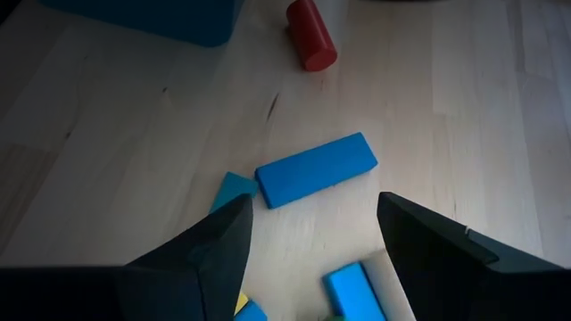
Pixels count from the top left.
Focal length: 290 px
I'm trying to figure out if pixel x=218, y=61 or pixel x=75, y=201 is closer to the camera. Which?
pixel x=75, y=201
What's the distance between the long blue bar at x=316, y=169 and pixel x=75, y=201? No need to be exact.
approximately 0.17 m
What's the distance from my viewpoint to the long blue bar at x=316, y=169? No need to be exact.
approximately 0.22 m
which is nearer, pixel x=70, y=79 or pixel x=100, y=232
pixel x=100, y=232
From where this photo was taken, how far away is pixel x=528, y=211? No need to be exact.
approximately 0.25 m
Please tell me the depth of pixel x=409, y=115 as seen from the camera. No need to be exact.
approximately 0.26 m
